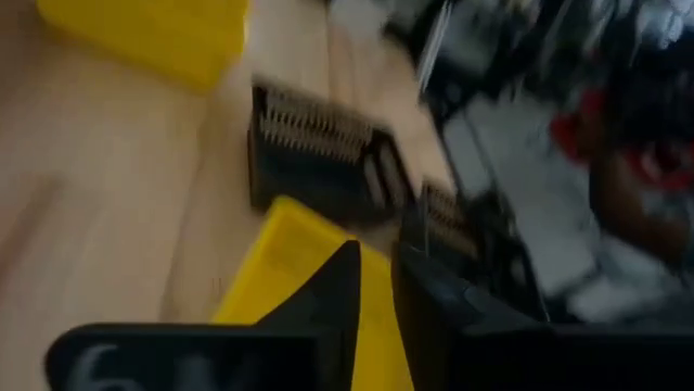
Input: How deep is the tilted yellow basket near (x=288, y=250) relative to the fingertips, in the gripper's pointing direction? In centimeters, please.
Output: 13.0 centimetres
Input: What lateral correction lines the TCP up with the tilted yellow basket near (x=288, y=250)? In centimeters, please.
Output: left by 5.5 centimetres
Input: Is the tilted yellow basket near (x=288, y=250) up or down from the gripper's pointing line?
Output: down
